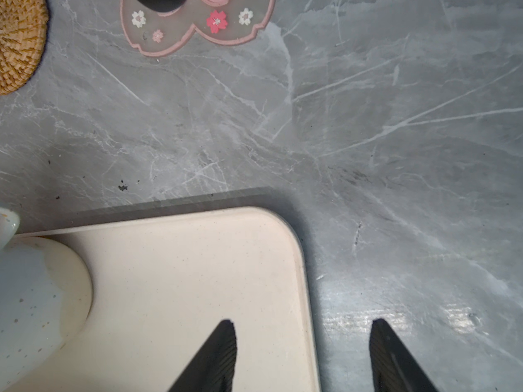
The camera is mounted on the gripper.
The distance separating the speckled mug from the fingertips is 7.4 inches.
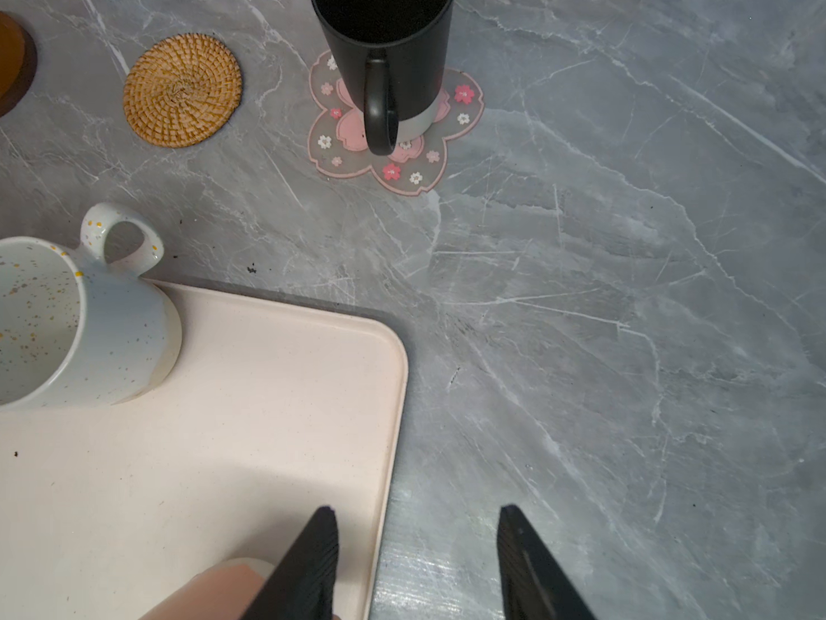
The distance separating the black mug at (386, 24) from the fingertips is 12.7 inches.
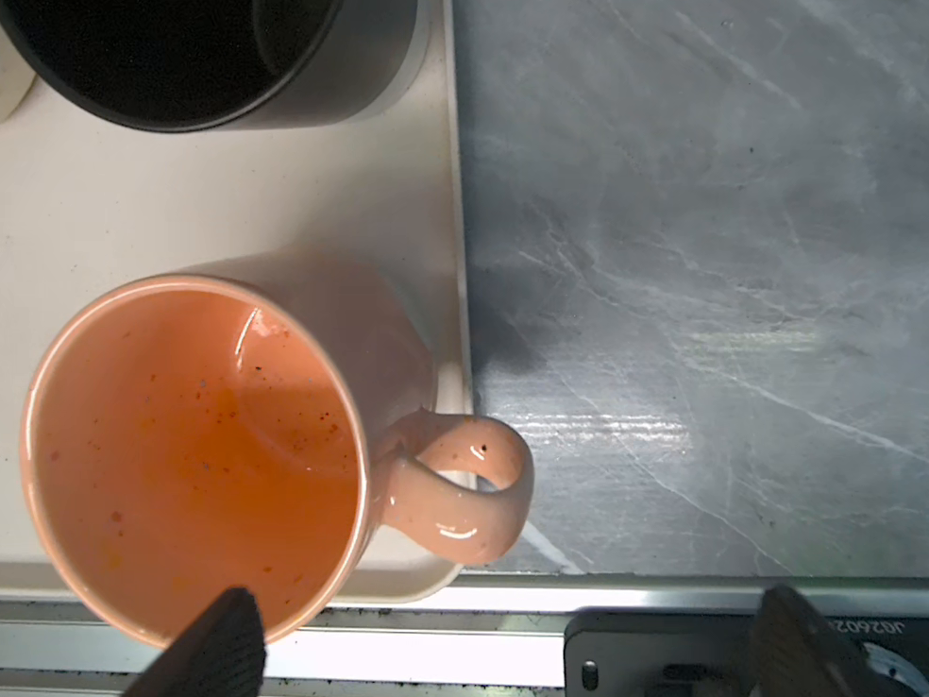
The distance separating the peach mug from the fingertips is 6.6 inches.
